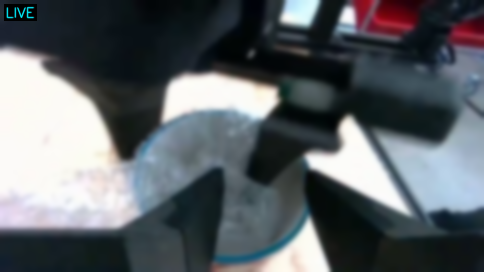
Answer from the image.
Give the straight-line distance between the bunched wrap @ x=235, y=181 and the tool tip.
About 1.5 cm.
